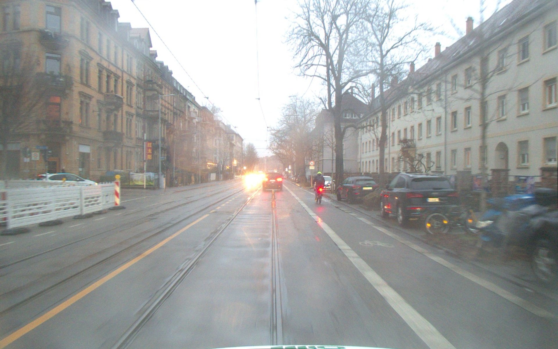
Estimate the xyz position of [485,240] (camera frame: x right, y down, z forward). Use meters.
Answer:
(4.10, 1.32, 9.52)

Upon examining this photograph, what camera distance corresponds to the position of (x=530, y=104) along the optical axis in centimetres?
2743

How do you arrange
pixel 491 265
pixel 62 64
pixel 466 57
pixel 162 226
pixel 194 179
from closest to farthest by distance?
pixel 491 265, pixel 466 57, pixel 162 226, pixel 62 64, pixel 194 179

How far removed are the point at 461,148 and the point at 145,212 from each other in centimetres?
2660

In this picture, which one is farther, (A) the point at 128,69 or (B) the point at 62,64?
(A) the point at 128,69

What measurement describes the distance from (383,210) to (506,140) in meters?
16.3

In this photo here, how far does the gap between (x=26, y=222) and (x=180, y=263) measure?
7.00 meters

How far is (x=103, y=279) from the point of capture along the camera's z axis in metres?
6.86

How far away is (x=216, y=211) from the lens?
63.2 feet

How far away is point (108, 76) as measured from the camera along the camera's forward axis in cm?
4837

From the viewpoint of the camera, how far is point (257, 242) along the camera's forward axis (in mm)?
10817

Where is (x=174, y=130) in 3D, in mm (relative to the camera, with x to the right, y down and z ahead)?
(-17787, -6381, 76364)

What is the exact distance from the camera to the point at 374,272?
779cm

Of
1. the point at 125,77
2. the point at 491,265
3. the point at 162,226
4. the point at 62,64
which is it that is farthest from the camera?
the point at 125,77

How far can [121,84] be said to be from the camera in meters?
52.6

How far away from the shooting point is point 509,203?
10.6 meters

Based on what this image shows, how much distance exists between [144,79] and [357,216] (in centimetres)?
4971

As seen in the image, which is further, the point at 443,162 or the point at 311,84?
the point at 311,84

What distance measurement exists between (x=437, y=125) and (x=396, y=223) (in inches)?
1153

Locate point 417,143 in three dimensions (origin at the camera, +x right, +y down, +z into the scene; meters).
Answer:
(13.96, -2.76, 48.79)

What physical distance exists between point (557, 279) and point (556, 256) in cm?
32

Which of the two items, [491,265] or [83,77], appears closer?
[491,265]

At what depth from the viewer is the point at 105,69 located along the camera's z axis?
46.8 meters
